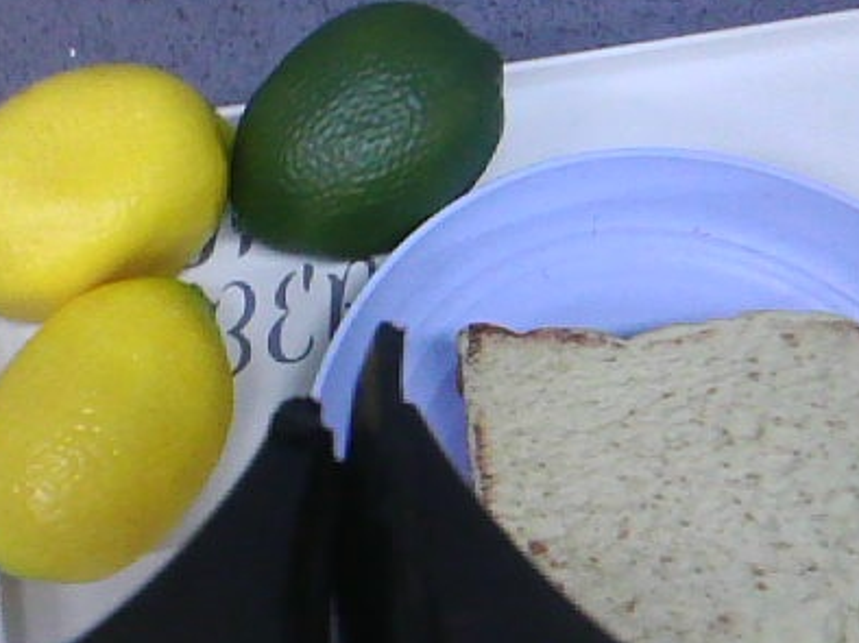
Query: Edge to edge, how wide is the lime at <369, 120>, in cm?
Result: 6.1 centimetres
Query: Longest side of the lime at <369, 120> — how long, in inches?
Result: 3.4 inches
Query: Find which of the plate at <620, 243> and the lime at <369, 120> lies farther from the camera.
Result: The plate
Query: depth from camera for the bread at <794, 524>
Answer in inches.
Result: 9.7 inches
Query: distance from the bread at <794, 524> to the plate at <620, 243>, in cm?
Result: 10.9 centimetres
